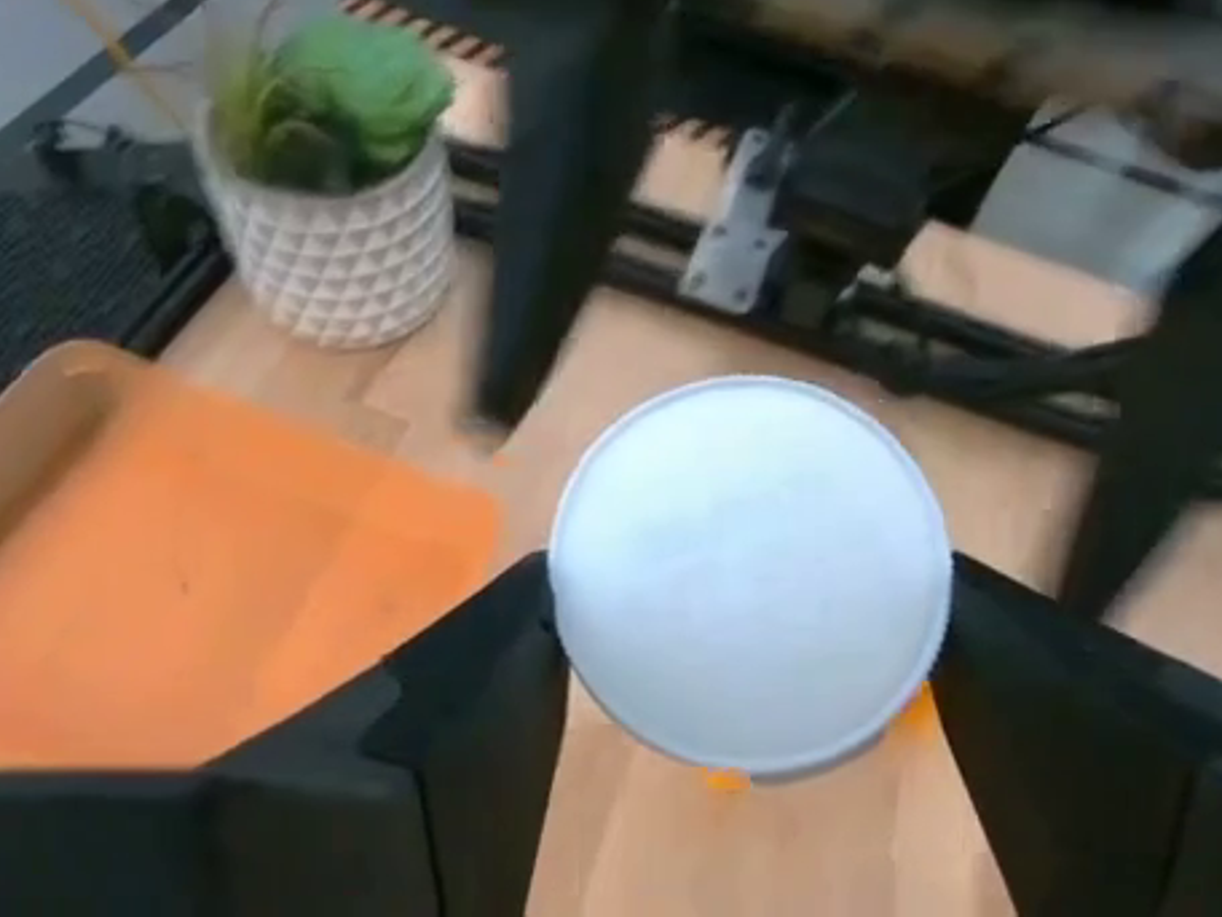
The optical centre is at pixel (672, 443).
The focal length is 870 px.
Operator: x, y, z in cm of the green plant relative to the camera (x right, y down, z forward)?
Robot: (-17.1, -17.5, 43.7)
